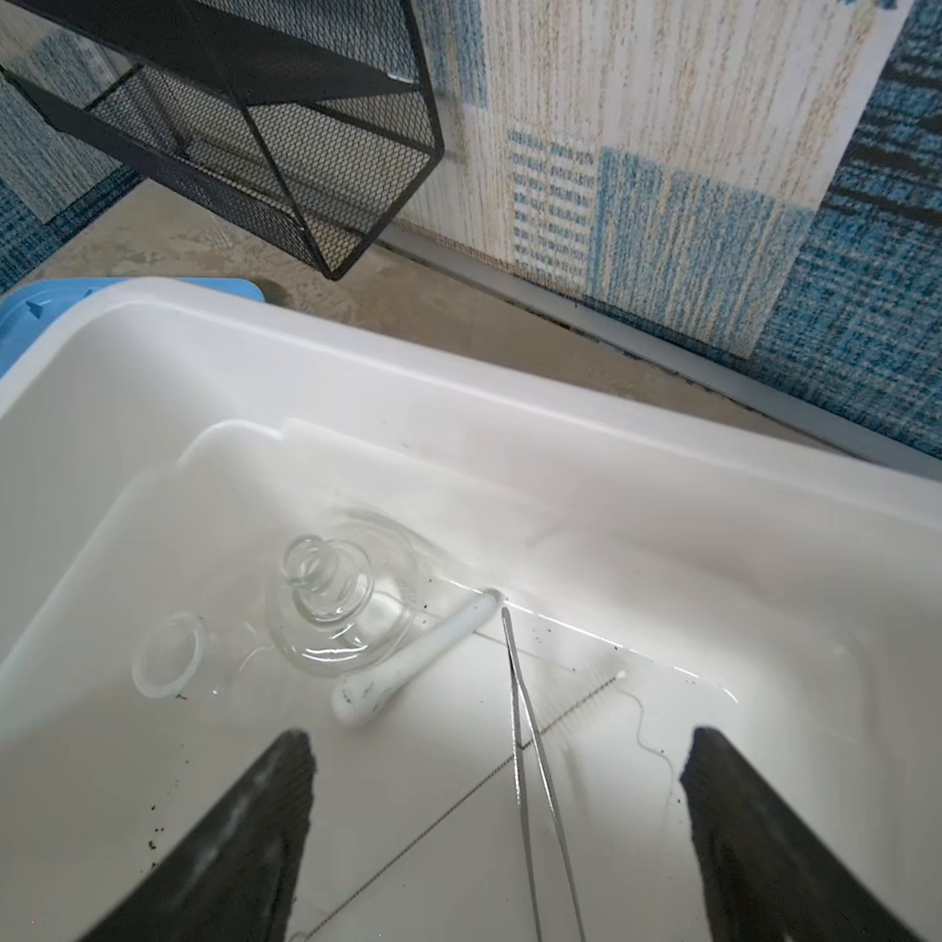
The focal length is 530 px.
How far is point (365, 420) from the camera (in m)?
0.199
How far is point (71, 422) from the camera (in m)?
0.198
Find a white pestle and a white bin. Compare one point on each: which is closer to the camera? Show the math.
White pestle: pixel (415, 660), depth ≈ 28.6 cm
White bin: pixel (569, 408), depth ≈ 15.7 cm
Compare the depths: 15.7 < 28.6
Closer: white bin
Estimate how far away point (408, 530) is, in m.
0.266
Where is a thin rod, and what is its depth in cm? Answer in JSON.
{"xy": [448, 815], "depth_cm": 25.9}
